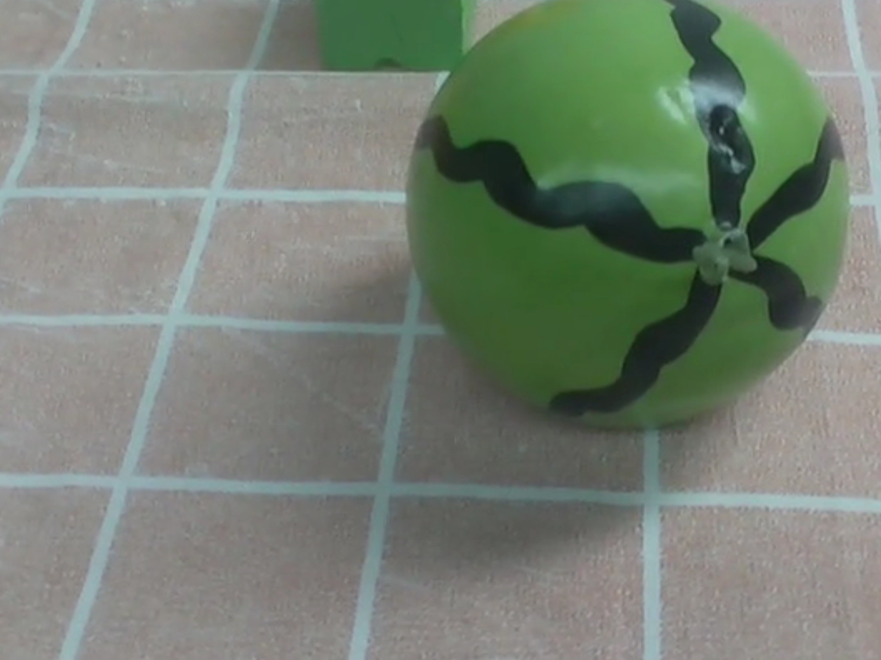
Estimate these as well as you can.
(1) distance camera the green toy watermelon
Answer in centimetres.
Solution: approx. 22.8 cm
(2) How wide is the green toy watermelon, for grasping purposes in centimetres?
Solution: approx. 7.2 cm
